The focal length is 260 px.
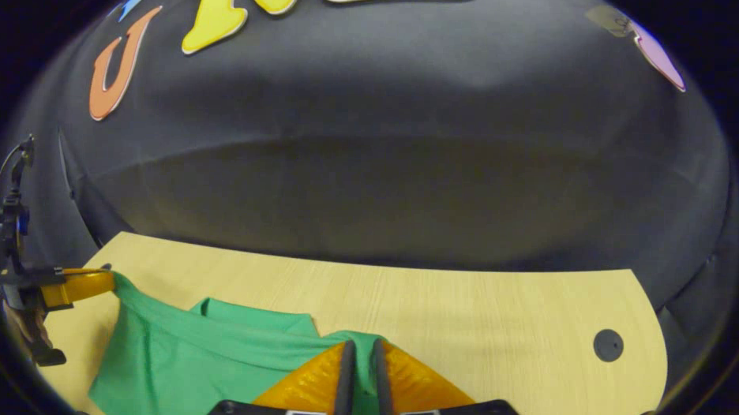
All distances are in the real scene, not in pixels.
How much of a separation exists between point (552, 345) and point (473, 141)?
0.806ft

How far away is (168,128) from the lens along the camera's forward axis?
0.845 ft

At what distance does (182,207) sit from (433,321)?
40.4 cm

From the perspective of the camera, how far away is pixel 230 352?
178 millimetres

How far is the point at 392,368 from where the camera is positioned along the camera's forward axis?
0.328 ft

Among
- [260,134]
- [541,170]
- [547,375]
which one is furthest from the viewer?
[260,134]

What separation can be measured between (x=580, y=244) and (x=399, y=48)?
342 millimetres

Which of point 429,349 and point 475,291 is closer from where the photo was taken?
point 429,349

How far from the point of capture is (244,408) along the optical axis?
2.01 inches

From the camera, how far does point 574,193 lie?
21.7 centimetres

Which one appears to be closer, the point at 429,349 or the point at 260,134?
the point at 429,349

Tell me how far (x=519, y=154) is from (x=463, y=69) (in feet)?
0.344

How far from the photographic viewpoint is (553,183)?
0.218 meters

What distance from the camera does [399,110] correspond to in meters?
0.212

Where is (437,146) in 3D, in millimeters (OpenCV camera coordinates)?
(63, -65, 225)

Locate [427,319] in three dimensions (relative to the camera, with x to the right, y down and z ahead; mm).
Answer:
(60, 127, 228)

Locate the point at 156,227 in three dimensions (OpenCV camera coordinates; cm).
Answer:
(-42.7, 3.0, 37.7)

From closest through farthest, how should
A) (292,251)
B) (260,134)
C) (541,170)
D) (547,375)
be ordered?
(547,375) < (541,170) < (260,134) < (292,251)

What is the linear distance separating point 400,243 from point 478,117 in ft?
0.597

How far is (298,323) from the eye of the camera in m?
0.218

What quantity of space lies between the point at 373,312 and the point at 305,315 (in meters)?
0.070

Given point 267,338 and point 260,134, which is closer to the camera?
point 267,338

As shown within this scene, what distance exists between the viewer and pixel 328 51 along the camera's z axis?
0.190 m
